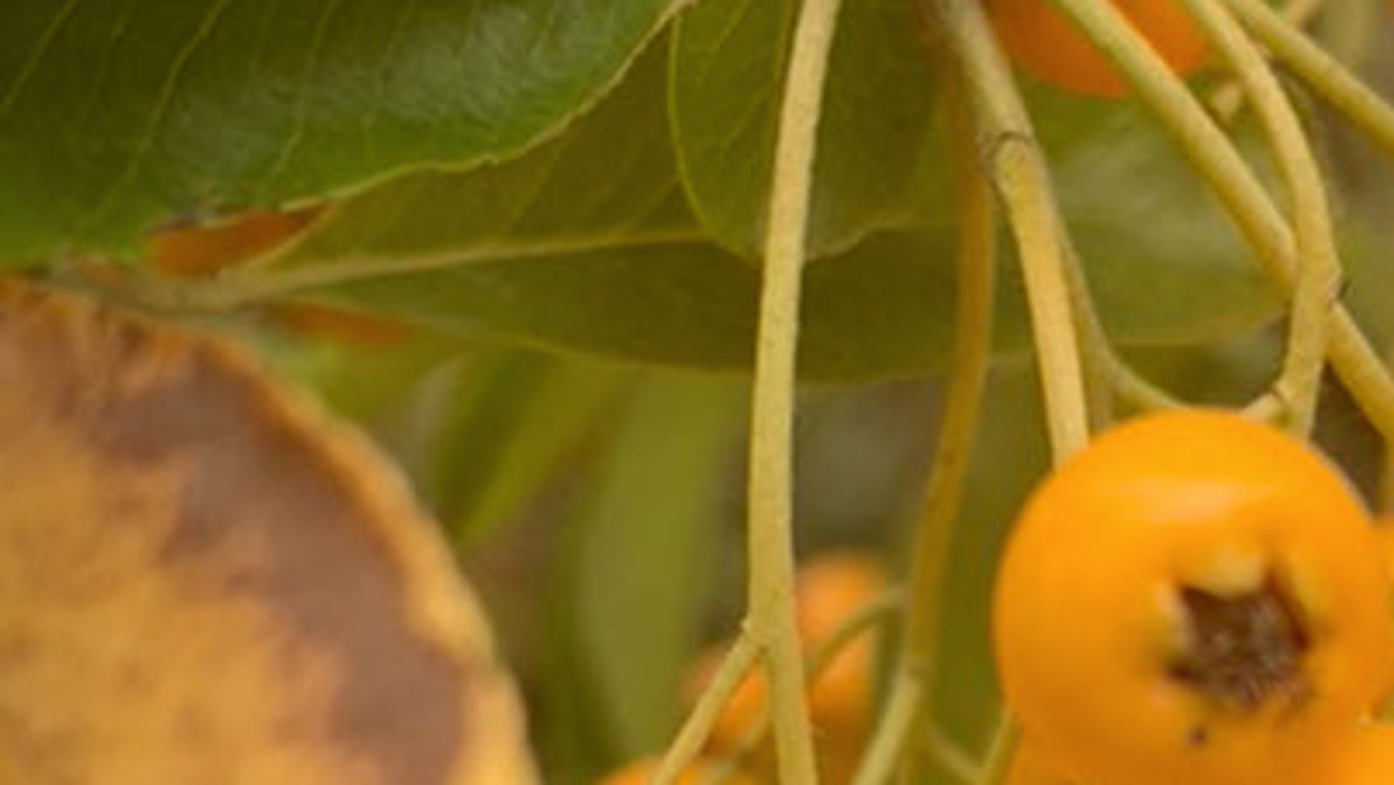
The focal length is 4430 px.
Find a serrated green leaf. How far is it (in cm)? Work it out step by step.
Position in the image: (845, 288)
Edges: (250, 295), (1246, 254)
Size in pixels = √((1246 - 250)² + (295 - 254)²) = 997 px
True size ≈ 2.4 cm
Distance from the camera = focal length · true size / size in pixels = 4430 · 2.4 / 997 = 10.7 cm
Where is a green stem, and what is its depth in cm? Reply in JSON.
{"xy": [780, 482], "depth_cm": 8.4}
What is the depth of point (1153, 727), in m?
0.076
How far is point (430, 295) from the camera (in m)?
0.104
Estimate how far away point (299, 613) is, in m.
0.072
